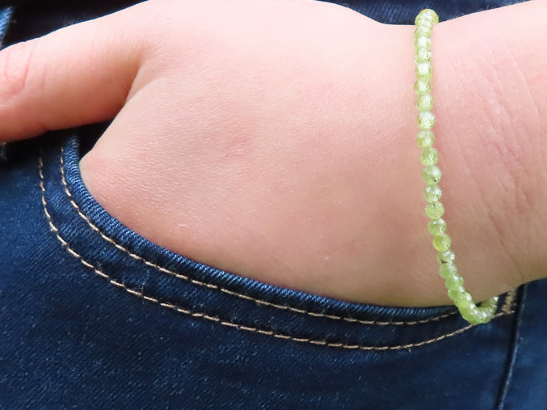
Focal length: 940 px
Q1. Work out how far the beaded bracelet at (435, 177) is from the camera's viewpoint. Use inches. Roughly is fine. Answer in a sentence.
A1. It's about 8 in away.

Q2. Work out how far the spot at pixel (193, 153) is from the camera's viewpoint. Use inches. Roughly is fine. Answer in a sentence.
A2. It's about 8 in away.

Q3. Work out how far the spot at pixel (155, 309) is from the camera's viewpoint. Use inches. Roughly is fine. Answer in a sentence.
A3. It's about 8 in away.

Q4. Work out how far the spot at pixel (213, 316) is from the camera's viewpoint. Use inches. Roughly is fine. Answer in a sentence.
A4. It's about 8 in away.

